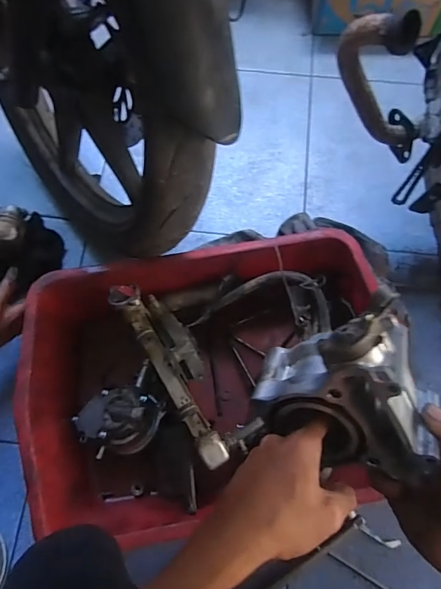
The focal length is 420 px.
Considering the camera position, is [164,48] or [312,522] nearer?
[312,522]

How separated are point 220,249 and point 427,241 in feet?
1.355

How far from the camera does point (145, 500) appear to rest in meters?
0.623

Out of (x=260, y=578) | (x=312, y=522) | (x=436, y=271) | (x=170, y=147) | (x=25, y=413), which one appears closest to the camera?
(x=312, y=522)

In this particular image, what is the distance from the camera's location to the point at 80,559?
377 mm

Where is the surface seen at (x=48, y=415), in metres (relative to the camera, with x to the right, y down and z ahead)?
(-0.236, 0.166, 0.577)

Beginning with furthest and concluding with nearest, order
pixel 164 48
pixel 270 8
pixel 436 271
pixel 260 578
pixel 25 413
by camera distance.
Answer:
1. pixel 270 8
2. pixel 436 271
3. pixel 260 578
4. pixel 25 413
5. pixel 164 48

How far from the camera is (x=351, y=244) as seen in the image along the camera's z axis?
2.018 feet

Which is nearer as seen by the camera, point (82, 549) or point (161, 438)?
point (82, 549)

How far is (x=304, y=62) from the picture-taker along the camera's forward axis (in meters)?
0.939

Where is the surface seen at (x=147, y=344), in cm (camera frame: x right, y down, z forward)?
(-9.9, 6.7, 56.7)

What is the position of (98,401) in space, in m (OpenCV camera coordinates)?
(-0.185, 0.163, 0.639)

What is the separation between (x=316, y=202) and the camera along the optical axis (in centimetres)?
81.2

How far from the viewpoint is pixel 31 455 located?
1.722 ft

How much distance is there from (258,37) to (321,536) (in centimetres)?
97.5

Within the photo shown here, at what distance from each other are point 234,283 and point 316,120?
0.467 meters

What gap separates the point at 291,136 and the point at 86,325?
1.836 feet

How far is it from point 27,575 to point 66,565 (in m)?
0.034

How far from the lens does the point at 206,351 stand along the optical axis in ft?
2.316

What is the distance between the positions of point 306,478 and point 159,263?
0.382 metres

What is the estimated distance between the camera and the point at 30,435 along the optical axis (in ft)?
1.739

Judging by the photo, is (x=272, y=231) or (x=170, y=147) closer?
(x=170, y=147)

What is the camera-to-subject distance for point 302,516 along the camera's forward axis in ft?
0.964
